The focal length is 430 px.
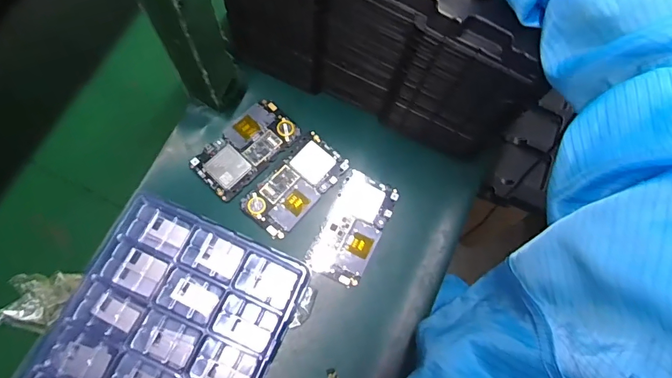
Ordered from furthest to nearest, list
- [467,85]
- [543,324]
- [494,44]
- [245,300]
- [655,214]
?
1. [245,300]
2. [467,85]
3. [494,44]
4. [543,324]
5. [655,214]

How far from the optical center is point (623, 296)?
0.20 metres

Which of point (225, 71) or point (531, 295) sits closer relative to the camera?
point (531, 295)

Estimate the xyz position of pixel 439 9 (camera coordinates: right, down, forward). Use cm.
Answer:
(8.3, -14.3, 34.6)

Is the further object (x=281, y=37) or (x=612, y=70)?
(x=281, y=37)

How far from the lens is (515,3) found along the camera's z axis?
32.3cm

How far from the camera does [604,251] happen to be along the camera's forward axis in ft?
0.71

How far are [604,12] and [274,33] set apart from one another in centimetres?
31.5

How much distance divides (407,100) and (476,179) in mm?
133

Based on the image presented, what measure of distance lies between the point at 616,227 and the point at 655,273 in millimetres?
33

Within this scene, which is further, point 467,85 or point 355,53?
point 355,53

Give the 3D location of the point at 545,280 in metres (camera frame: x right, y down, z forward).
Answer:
(0.125, 0.055, 0.254)

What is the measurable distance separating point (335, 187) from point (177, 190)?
178 mm

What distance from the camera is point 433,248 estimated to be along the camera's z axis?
1.614ft

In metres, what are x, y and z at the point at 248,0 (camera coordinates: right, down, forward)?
(-0.090, -0.193, 0.446)

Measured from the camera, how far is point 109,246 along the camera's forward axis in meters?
0.45

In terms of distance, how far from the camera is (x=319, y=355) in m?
0.45

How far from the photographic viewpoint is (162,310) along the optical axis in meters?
0.43

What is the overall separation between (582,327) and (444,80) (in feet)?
0.84

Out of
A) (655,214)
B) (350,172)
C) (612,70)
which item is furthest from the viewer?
(350,172)

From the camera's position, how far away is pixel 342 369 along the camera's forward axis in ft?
1.47

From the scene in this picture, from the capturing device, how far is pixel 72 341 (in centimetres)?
42.1

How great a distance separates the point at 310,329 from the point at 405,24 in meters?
0.32
